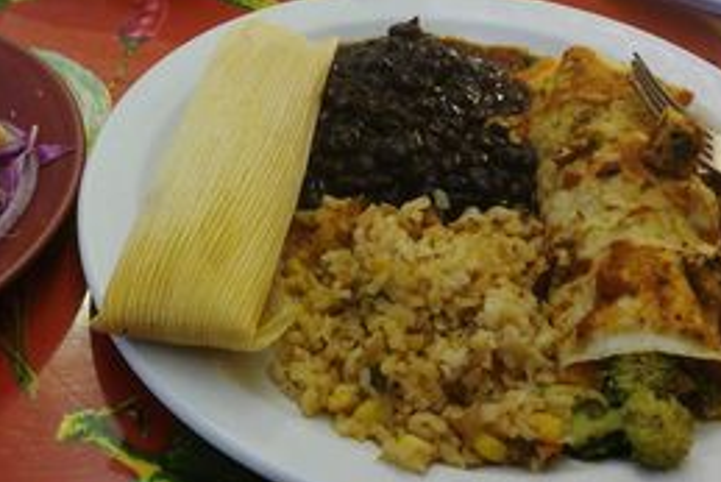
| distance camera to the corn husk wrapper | 0.377 m |
